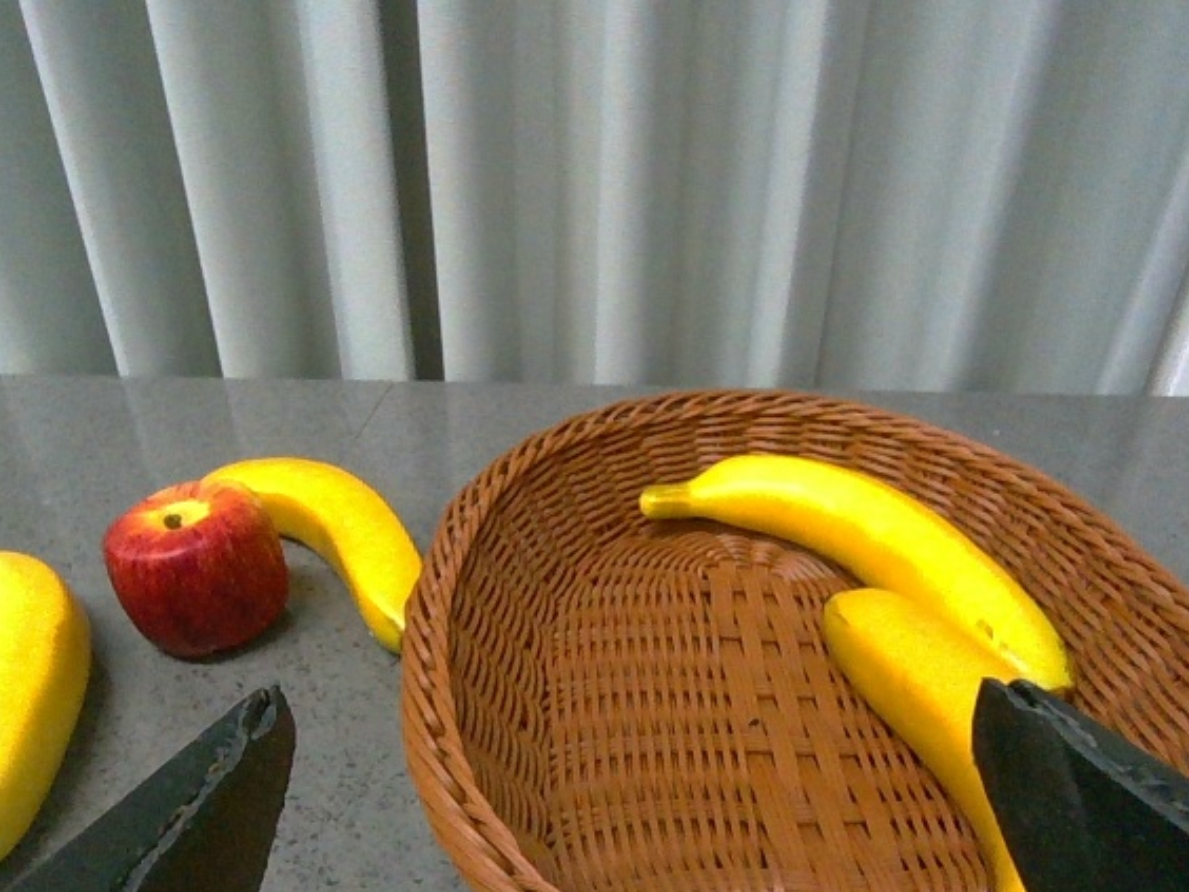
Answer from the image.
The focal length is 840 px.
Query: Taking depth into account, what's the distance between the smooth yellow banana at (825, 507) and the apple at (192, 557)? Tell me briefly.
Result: Close to 10 inches.
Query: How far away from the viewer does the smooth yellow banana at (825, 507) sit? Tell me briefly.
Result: That's 14 inches.
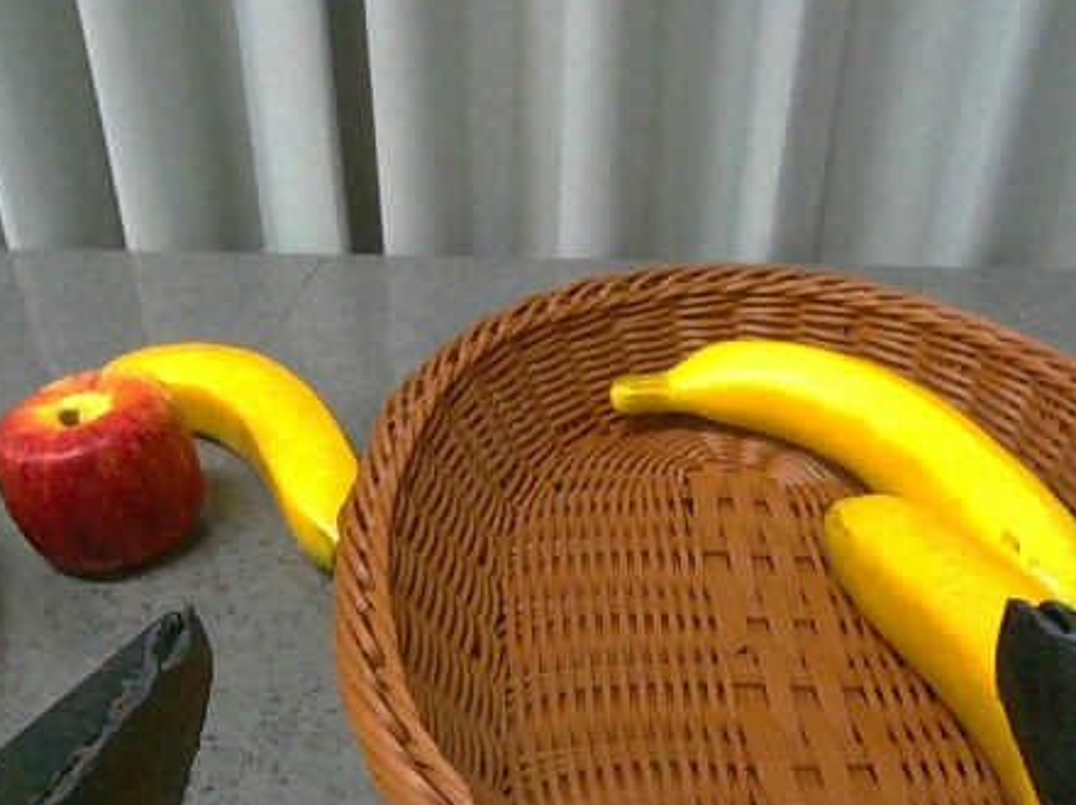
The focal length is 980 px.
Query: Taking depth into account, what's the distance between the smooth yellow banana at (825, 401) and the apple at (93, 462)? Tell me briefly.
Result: Close to 10 inches.
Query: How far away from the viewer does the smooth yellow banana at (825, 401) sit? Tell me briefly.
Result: That's 14 inches.
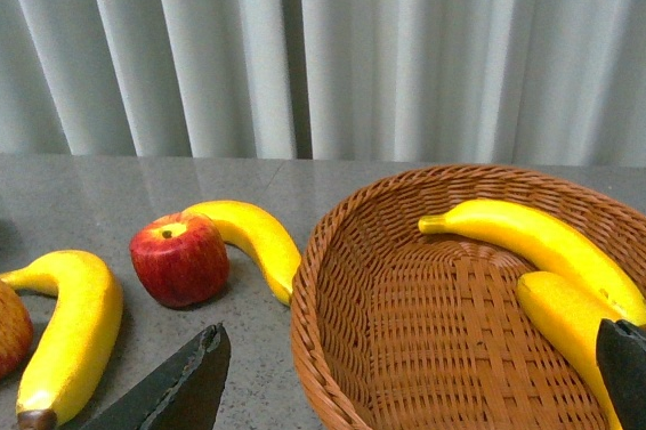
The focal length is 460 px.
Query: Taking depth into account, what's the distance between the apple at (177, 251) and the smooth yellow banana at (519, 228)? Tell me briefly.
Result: Close to 10 inches.
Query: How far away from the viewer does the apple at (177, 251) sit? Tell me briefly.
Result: That's 13 inches.
